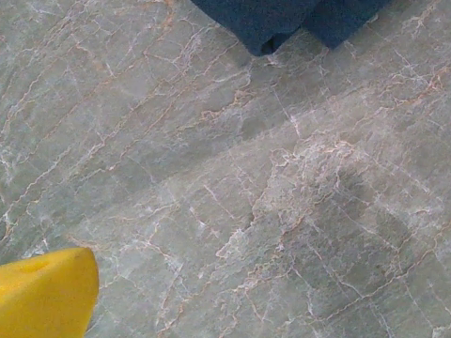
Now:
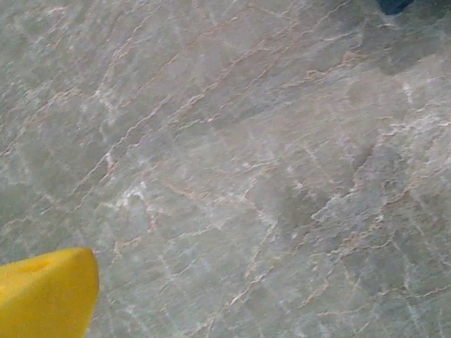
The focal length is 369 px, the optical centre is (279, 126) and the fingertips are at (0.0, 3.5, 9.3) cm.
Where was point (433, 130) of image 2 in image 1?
[321, 158]
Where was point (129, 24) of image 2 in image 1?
[25, 79]
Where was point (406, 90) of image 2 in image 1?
[293, 122]
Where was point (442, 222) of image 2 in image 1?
[336, 244]
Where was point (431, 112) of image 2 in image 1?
[318, 140]
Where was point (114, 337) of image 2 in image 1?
out of view
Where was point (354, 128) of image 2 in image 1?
[249, 162]
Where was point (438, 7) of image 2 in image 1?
[315, 44]
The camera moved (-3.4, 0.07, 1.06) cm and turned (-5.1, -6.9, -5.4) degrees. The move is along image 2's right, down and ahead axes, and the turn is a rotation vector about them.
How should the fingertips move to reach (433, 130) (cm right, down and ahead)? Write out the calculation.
In image 1: (321, 158)
Lens distortion: small
With the camera's turn undone = (321, 158) rotated by (5.1, 6.9, 5.4) degrees = (365, 131)
Disparity in x = 365 − 433 = -68 px
Pixels from centre = 365 − 279 = 86 px
Depth = (focal length × move right − pixels from centre × move ahead) ÷ disparity = (369 × (-3.4) − 86 × 1.06) ÷ (-68) = (-1254.6 − 91.16) ÷ (-68) = -1345.76 ÷ (-68) = 19.8 cm
Right of the camera = (x − centre x) × depth ÷ focal length = (433 − 279) × 19.8 ÷ 369 = 8.3 cm
Down from the camera = (y − centre y) × depth ÷ focal length = (130 − 126) × 19.8 ÷ 369 = 0.2 cm
From the fingertips = (right, down, depth) − fingertips = (8.3, 0.2, 19.8) − (0.0, 3.5, 9.3) = (8.3, -3.3, 10.5) cm
Would the fingertips close on that exact spot? no
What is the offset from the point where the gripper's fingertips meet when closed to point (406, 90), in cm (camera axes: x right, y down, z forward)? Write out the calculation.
In image 1: (293, 122)
Lens distortion: small
With the camera's turn undone = (293, 122) rotated by (5.1, 6.9, 5.4) degrees = (340, 92)
Disparity in x = 340 − 406 = -66 px
Pixels from centre = 340 − 279 = 61 px
Depth = (focal length × move right − pixels from centre × move ahead) ÷ disparity = (369 × (-3.4) − 61 × 1.06) ÷ (-66) = (-1254.6 − 64.66) ÷ (-66) = -1319.26 ÷ (-66) = 20.0 cm
Right of the camera = (x − centre x) × depth ÷ focal length = (406 − 279) × 20.0 ÷ 369 = 6.9 cm
Down from the camera = (y − centre y) × depth ÷ focal length = (90 − 126) × 20.0 ÷ 369 = -2.0 cm
From the fingertips = (right, down, depth) − fingertips = (6.9, -2.0, 20.0) − (0.0, 3.5, 9.3) = (6.9, -5.5, 10.7) cm
Would the fingertips close on that exact spot? no
